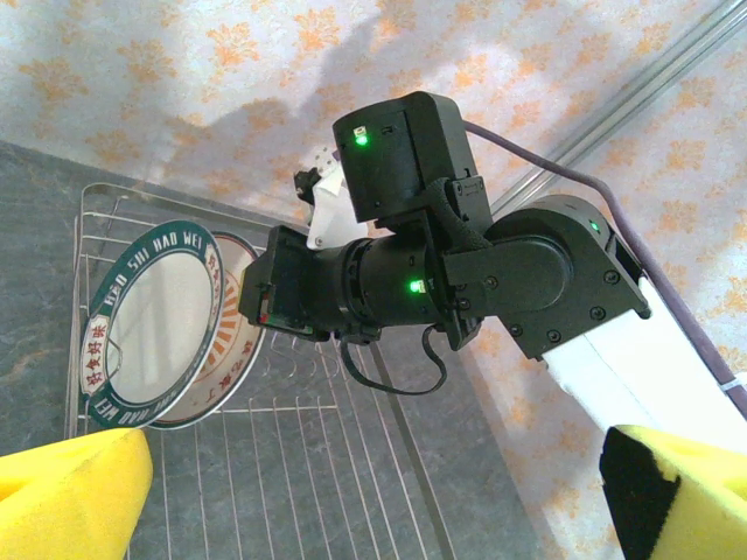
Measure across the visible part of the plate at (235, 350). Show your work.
Real size: about 14.9 cm
Edge pixels: (194, 422), (250, 246)
Size in pixels = sqrt((250 - 194)^2 + (422 - 246)^2) = 185 px
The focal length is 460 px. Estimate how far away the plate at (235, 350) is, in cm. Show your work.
Distance = focal length * real size / size in pixels = 460 * 14.9 / 185 = 37.0 cm
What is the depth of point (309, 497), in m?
0.489
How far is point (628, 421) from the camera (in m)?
0.216
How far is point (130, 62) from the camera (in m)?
0.485
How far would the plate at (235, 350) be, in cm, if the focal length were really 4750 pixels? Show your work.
Distance = focal length * real size / size in pixels = 4750 * 14.9 / 185 = 382.6 cm
